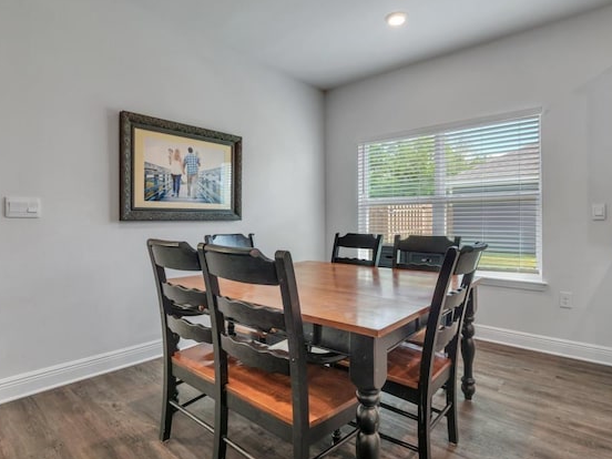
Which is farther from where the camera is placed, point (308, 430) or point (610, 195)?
point (610, 195)

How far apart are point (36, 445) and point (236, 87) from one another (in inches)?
116

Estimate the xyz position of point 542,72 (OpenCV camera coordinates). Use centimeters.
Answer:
(188, -125, 296)

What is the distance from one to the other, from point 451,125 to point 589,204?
127cm

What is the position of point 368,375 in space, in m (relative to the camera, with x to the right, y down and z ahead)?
(0.20, 0.46, 1.19)

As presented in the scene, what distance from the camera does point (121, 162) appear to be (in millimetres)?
2604

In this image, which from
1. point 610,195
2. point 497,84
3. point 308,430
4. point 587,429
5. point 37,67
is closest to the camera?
point 308,430

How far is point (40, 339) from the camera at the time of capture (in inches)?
90.5

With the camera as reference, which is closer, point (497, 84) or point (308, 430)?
point (308, 430)

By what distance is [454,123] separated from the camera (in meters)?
3.43

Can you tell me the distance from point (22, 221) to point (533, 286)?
12.0 ft

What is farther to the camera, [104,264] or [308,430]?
[104,264]

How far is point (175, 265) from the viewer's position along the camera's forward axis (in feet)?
4.99

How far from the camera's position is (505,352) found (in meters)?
2.99

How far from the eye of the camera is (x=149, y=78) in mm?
2784

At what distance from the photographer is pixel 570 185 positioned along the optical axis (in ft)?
9.39

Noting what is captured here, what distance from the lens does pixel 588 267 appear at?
280 centimetres

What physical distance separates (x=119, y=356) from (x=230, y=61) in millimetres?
2612

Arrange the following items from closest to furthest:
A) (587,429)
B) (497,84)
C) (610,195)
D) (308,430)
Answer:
(308,430) → (587,429) → (610,195) → (497,84)

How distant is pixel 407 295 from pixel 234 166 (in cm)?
223

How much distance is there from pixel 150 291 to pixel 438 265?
6.89 ft

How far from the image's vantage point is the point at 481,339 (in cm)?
326

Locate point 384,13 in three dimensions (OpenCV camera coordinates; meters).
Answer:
(0.58, -1.61, 2.77)
